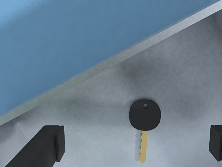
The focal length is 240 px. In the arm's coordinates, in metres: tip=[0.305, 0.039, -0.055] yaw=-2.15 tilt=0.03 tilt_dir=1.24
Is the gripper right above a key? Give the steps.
Key: pixel (144, 121)
Going straight down, the gripper lands at: (136, 122)
Offset right in the image ≈ 0.008 m
Offset up in the image ≈ 0.001 m
Image right, in the arm's axes = (cos(yaw), sin(yaw)) = (cos(-2.15), sin(-2.15)) = (-0.547, -0.837)
Image up, in the arm's axes = (-sin(yaw), cos(yaw)) = (0.837, -0.547)
Move = offset right * image right + offset up * image up = 0.008 * (-0.547, -0.837) + 0.001 * (0.837, -0.547) = (-0.004, -0.007) m
Target = tip + move = (0.305, 0.039) + (-0.004, -0.007) = (0.301, 0.032) m
Length of the move = sqrt((-0.004)^2 + (-0.007)^2) = 0.008 m
Lined up (within 0.02 m)? 0.008 < 0.02, so yes
